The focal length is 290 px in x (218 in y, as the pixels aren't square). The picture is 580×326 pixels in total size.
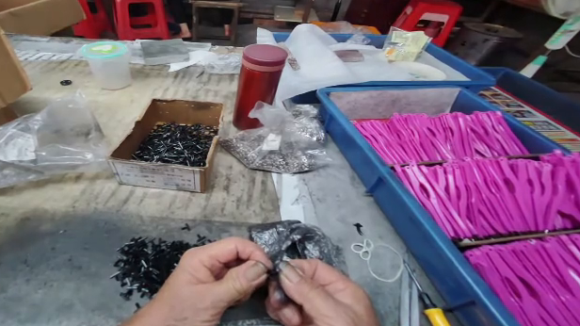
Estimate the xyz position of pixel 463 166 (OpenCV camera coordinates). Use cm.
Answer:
(19.1, -0.3, 38.5)

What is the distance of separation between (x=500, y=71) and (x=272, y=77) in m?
0.94

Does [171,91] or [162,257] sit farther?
[171,91]

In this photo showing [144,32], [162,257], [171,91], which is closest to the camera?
[162,257]

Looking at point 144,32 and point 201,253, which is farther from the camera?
point 144,32

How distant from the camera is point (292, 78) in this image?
0.52 metres

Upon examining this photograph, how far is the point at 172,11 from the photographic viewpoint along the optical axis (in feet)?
6.52

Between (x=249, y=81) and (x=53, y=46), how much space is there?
598 millimetres

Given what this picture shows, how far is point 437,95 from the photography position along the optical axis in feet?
1.89

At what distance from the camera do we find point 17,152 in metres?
0.30

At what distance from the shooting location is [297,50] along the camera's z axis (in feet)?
2.01

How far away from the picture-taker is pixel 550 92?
1.03 m

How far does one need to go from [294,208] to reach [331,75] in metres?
0.33

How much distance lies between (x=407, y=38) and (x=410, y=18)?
1776 millimetres

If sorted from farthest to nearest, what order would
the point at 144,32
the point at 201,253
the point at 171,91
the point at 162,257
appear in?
the point at 144,32
the point at 171,91
the point at 162,257
the point at 201,253

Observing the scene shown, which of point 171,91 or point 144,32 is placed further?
point 144,32

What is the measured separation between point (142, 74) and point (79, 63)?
0.512ft

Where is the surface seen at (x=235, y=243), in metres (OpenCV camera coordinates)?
(-0.047, 0.083, 0.269)

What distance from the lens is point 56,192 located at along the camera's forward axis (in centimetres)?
35.7

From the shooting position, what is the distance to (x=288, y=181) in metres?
0.44

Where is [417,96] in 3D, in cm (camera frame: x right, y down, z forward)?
(23.6, -16.8, 57.3)

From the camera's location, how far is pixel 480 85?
64.2 cm

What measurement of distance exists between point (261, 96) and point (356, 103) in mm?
196
